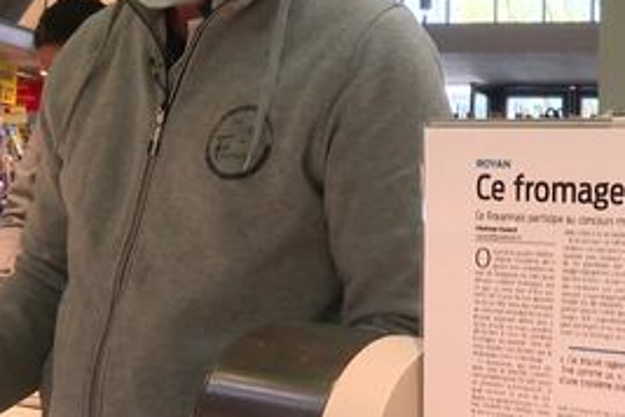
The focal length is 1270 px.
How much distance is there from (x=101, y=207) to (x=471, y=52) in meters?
14.3

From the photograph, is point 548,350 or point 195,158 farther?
point 195,158

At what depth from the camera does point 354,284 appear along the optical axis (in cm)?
123

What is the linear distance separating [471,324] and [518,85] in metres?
18.5

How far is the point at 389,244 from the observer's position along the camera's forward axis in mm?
1210

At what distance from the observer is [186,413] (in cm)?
133

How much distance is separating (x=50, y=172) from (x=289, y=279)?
1.38ft

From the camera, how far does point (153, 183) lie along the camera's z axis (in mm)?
1345

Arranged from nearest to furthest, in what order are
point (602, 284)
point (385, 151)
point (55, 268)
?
1. point (602, 284)
2. point (385, 151)
3. point (55, 268)

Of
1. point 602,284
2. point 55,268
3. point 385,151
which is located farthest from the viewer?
point 55,268

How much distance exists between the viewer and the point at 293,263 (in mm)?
1294

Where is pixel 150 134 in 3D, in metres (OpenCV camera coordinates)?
(-0.17, -0.08, 1.37)

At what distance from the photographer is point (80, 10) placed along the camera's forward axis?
11.0ft

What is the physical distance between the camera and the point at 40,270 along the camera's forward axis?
1.59 m

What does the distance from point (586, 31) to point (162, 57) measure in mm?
13430

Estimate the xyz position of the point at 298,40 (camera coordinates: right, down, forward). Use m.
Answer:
(-0.01, -0.18, 1.34)

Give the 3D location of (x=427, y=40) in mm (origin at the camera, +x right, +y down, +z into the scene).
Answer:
(125, -183, 1377)

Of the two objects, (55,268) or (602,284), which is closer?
(602,284)

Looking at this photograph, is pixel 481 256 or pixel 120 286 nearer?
pixel 481 256

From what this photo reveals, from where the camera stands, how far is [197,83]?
53.1 inches

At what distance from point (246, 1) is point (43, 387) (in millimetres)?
558

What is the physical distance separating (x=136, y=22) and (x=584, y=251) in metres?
0.89

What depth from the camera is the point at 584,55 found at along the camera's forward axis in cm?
1511
